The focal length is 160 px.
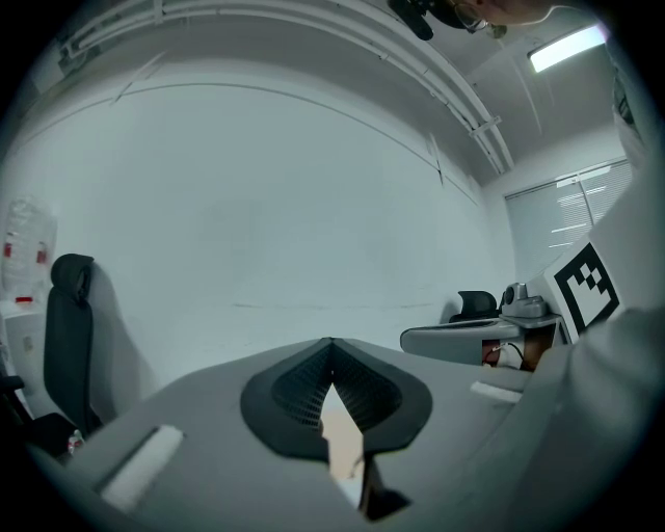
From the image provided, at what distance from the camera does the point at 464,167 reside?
153.9 centimetres

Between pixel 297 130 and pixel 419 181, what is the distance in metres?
0.843

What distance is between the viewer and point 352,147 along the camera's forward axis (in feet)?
2.418

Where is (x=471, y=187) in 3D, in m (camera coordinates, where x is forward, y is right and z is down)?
(1.494, 1.769, -0.959)

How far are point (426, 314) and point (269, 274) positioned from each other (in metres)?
0.855

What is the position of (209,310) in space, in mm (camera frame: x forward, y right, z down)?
(425, -401, 156)

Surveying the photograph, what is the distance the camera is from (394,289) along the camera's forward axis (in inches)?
28.51

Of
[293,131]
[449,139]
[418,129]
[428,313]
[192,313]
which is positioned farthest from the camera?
[449,139]

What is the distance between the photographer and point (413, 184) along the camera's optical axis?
90.4cm

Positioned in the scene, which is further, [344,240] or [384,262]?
[384,262]

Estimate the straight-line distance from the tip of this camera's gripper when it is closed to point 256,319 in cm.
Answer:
47.6

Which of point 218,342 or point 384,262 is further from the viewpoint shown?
point 384,262

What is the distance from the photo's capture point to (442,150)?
129.4 centimetres

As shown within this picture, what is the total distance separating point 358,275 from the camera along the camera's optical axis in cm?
65.5

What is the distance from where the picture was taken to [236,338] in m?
0.445

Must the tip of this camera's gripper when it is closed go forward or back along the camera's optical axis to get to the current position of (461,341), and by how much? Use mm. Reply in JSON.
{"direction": "back", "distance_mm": 21}

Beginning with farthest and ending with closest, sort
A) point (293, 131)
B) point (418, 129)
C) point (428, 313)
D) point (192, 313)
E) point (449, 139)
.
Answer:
1. point (449, 139)
2. point (418, 129)
3. point (428, 313)
4. point (293, 131)
5. point (192, 313)

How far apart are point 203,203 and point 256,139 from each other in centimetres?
35.9

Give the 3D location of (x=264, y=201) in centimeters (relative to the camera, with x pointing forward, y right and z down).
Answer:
(53.5, -25.2, -23.0)

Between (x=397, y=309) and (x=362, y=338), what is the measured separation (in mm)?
235

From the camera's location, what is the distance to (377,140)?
83.1cm

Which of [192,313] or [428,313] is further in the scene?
[428,313]

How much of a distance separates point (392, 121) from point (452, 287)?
4.569 feet

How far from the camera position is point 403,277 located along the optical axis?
0.759 m

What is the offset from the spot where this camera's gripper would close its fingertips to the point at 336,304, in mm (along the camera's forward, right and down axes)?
(490, 7, 112)

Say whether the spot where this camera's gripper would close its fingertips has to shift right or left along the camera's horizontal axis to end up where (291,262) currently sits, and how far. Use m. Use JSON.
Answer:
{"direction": "left", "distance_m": 0.154}

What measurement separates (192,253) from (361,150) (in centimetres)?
92.7
